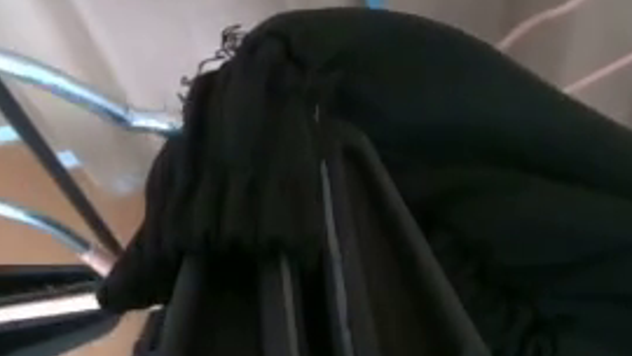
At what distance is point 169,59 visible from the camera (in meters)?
1.038

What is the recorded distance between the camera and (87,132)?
1.369 metres

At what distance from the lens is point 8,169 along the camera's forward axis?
5.428 feet

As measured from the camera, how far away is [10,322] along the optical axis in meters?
0.261

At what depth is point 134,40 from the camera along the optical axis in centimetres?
102.4
